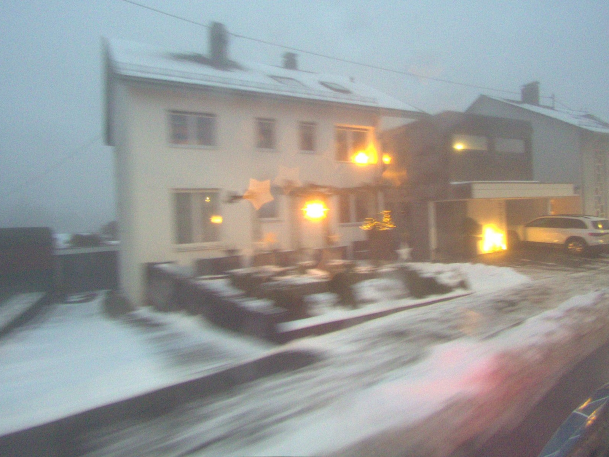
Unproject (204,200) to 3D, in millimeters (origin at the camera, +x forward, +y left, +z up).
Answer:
(14558, 3913, 1070)

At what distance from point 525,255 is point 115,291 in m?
20.7

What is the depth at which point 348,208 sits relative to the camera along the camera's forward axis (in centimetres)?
2041

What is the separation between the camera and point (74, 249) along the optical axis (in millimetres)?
21312

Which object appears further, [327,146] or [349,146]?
[349,146]

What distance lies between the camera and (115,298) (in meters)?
18.0

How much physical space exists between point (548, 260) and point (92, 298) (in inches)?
797

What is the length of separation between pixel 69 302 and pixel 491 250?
64.8 feet

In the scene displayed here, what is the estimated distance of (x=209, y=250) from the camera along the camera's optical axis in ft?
46.4

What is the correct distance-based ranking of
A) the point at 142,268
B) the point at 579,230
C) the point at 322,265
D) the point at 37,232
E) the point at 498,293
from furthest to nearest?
the point at 37,232
the point at 579,230
the point at 142,268
the point at 322,265
the point at 498,293

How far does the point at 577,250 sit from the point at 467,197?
6.68 meters

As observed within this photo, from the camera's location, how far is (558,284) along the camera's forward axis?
9769mm

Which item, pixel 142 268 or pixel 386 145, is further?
pixel 386 145

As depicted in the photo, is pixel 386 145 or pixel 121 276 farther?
pixel 121 276

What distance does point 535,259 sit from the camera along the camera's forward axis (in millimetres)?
14986

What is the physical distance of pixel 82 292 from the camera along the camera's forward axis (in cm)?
2189

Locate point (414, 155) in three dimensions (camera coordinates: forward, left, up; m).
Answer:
(16.21, -4.62, 2.95)

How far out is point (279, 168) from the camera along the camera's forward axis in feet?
51.3

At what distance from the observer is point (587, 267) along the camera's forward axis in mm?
13849

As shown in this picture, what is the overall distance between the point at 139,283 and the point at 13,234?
12.3 metres

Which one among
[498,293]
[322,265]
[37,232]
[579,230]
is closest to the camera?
[498,293]

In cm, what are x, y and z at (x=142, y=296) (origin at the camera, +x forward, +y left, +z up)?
(1279, 562, -224)

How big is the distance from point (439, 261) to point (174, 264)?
33.0 ft
